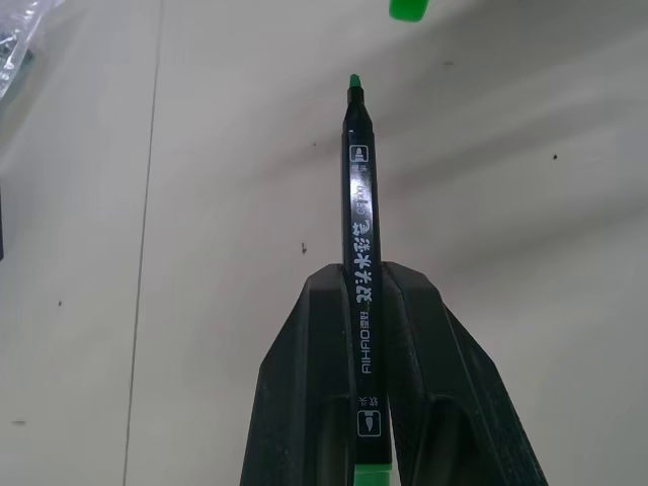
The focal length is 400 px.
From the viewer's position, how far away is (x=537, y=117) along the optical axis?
0.577 feet

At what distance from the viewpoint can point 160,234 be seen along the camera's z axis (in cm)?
25.9

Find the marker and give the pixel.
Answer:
(357,232)

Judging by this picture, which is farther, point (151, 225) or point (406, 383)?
point (151, 225)

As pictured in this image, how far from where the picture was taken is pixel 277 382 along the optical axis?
0.210ft

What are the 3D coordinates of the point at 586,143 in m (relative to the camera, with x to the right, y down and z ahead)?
(0.108, -0.042, 0.163)

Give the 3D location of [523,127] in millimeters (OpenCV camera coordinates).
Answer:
(89, -53, 177)

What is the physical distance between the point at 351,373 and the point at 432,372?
1.3cm

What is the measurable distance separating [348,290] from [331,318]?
0.01 m

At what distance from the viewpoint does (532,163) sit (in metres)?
0.17

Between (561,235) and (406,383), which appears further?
(561,235)

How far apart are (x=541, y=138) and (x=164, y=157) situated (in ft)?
0.79

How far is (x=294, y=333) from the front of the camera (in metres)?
0.07

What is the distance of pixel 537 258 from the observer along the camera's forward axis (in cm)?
15.3

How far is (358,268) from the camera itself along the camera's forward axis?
8.9 cm

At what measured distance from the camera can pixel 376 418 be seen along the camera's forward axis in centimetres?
7.8

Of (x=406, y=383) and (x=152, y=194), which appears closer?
(x=406, y=383)

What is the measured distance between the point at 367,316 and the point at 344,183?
0.04 meters
